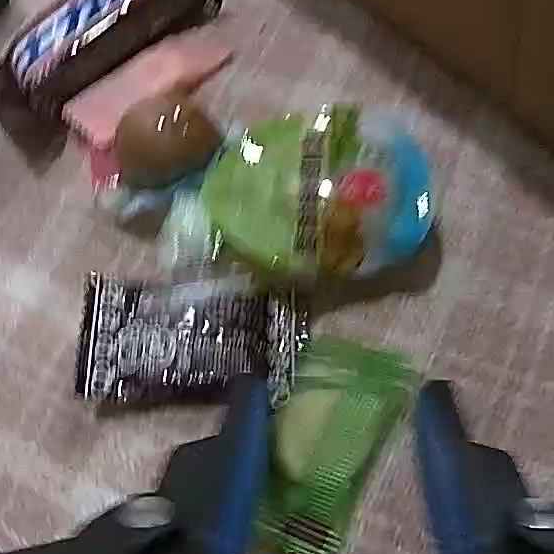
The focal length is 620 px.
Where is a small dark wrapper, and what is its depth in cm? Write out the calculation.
Pixel: (150, 341)
Endpoints: (188, 399), (195, 282)
Size in pixels = sqrt((195 - 188)^2 + (399 - 282)^2) = 117 px
Physical size: about 2.6 cm
Distance from the camera = focal length * physical size / size in pixels = 620 * 2.6 / 117 = 13.8 cm
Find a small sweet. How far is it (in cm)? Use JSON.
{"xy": [167, 138], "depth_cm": 14.6}
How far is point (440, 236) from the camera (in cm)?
14.6
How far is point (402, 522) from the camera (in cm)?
11.6
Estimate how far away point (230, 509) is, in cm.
8.0
